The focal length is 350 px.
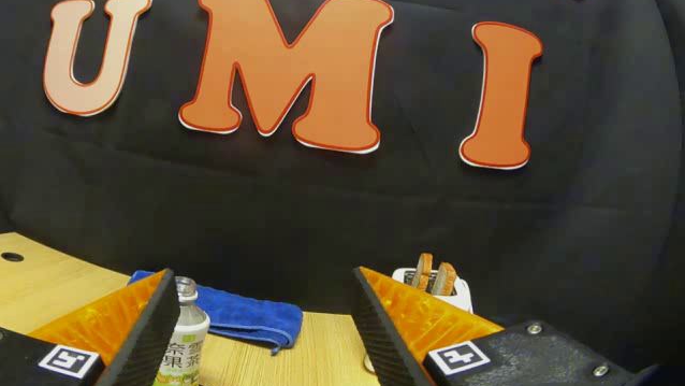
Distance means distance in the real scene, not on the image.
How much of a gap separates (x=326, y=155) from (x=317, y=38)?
0.190m

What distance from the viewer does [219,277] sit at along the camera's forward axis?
50.3 centimetres

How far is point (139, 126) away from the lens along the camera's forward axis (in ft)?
1.477

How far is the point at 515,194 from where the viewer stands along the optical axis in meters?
0.490

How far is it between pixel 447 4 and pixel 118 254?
713 mm

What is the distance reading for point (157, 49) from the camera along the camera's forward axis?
43.1 centimetres

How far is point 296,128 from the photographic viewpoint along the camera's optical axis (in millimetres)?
455

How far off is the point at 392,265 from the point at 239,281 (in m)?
0.230

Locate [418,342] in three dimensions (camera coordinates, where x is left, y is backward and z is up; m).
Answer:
(-0.026, -0.099, -0.054)

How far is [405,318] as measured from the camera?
11.4 cm

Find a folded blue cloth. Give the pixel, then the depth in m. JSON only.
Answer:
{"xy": [241, 316], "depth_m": 0.428}

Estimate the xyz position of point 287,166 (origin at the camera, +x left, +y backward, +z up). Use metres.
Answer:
(0.076, -0.467, 0.042)

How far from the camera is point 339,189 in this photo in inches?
18.82

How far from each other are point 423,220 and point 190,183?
0.345m

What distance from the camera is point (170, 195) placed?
47.2 centimetres

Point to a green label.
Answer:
(179, 357)
